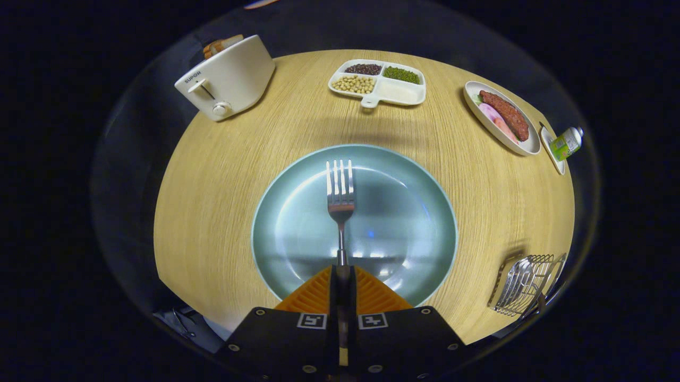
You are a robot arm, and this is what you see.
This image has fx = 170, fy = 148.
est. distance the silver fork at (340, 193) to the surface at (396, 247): 8.7 centimetres
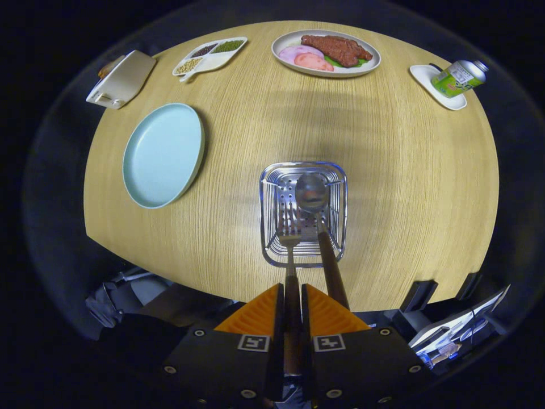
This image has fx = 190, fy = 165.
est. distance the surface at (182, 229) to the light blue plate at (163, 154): 15.9 centimetres
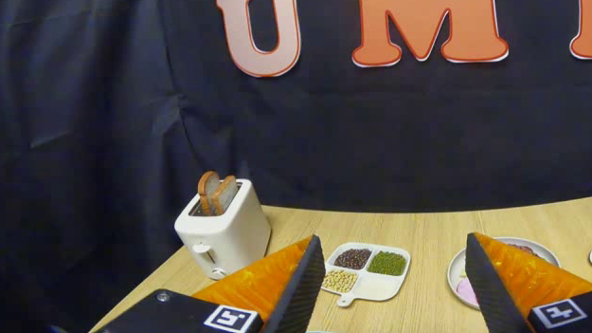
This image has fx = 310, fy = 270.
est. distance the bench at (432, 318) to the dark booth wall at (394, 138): 49.4 centimetres
